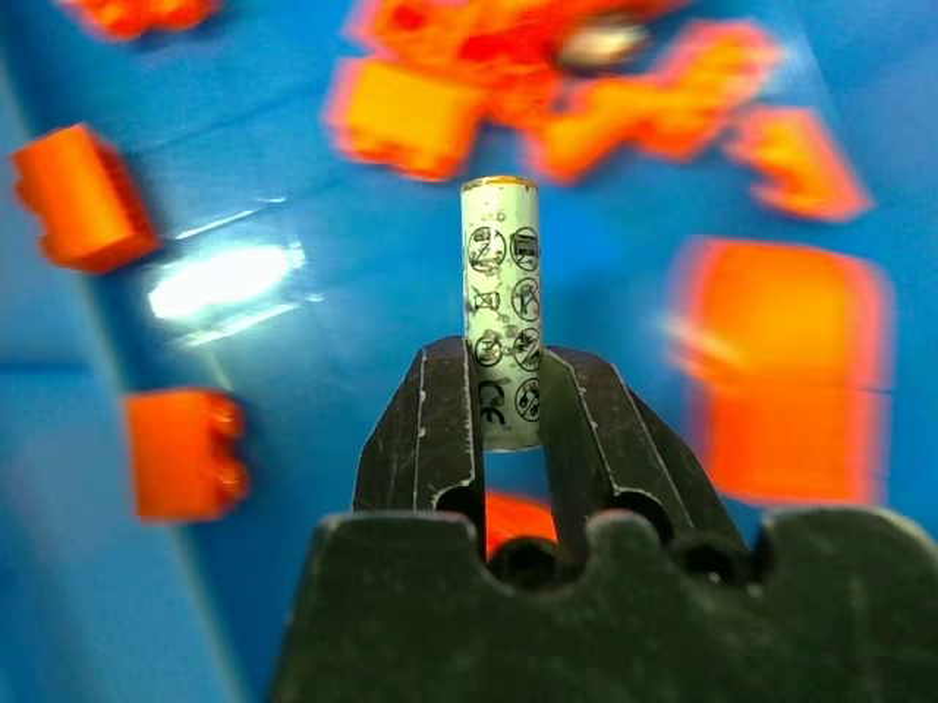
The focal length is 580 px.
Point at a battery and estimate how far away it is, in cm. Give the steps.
Location: (500, 204)
Opposite edges: (499, 176), (507, 450)
Apparent size = sqrt((507 - 499)^2 + (450 - 176)^2) = 274 px
Actual size ≈ 5.2 cm
Distance = focal length * actual size / apparent size = 580 * 5.2 / 274 = 11.0 cm
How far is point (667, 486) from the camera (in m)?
0.068
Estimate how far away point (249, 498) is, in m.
0.139
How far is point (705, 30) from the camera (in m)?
0.152
